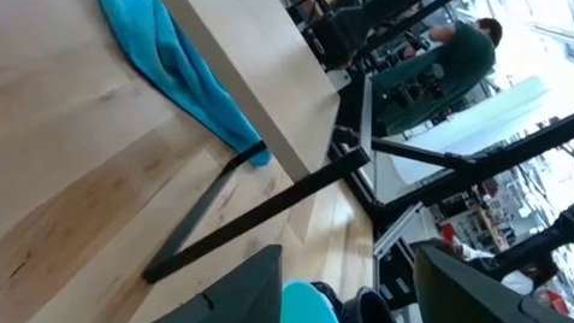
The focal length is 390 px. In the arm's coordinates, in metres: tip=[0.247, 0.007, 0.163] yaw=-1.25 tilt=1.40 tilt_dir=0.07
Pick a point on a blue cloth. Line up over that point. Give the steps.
Blue cloth: pixel (158, 48)
Spot straight below the gripper: below the image
Gap right in the image ≈ -0.068 m
Gap up in the image ≈ 0.344 m
Image right, in the arm's axes = (cos(yaw), sin(yaw)) = (cos(-1.25), sin(-1.25)) = (0.315, -0.949)
Image up, in the arm's axes = (-sin(yaw), cos(yaw)) = (0.949, 0.315)
Move = gap right · image right + gap up · image up = -0.068 · (0.315, -0.949) + 0.344 · (0.949, 0.315) = (0.305, 0.173) m
Target = tip + move = (0.247, 0.007) + (0.305, 0.173) = (0.552, 0.180) m
Distance to move = √(0.305² + 0.173²) = 0.351 m
Lined up already (within 0.02 m)? 0.351 ≥ 0.02, so no
